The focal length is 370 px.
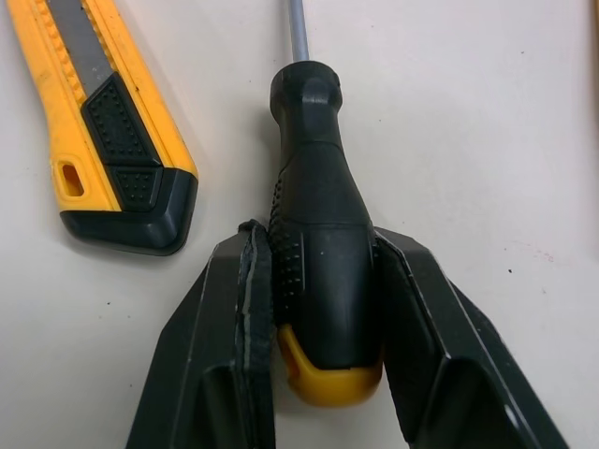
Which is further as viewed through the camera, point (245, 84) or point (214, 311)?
point (245, 84)

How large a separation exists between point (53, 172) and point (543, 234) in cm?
14.3

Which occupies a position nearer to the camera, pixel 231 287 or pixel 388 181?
pixel 231 287

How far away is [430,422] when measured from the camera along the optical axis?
63 mm

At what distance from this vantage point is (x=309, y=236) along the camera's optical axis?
7.8 centimetres

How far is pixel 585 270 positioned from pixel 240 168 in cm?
10.8

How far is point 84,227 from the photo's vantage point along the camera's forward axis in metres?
0.094

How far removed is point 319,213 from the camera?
80mm

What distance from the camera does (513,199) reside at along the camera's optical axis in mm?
116

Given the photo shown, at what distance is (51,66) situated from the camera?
107 mm

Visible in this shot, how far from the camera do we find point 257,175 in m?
0.110

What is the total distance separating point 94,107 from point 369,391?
10.2 cm

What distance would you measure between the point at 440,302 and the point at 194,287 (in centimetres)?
4.4

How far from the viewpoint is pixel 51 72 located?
10.6 centimetres

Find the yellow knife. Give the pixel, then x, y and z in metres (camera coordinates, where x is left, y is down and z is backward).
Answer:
(104, 121), at (0.054, -0.028, -0.100)

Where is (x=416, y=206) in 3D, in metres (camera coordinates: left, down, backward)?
(-0.036, -0.006, -0.115)

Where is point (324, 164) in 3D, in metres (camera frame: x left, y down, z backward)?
(-0.006, -0.015, -0.089)
